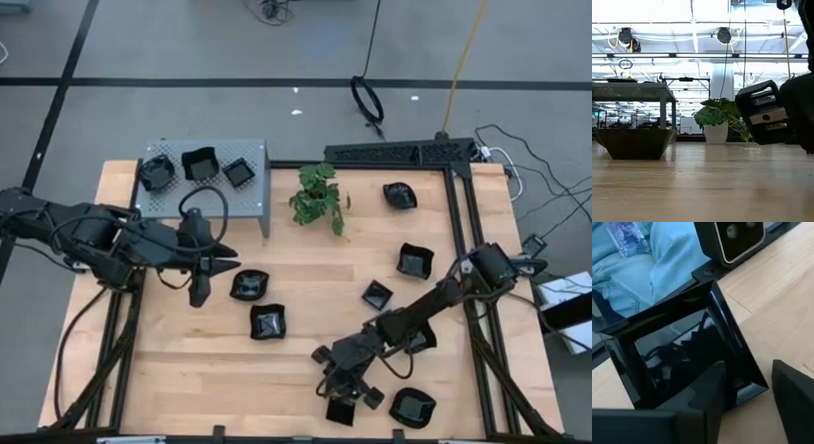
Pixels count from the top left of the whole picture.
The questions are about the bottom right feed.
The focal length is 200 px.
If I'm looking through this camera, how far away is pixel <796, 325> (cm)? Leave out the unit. 12
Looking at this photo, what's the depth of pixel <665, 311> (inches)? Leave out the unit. 4
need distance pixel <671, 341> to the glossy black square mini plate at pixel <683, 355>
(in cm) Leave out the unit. 1
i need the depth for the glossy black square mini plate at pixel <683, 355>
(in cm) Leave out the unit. 11
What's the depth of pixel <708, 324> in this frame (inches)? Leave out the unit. 4
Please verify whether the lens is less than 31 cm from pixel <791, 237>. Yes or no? Yes.
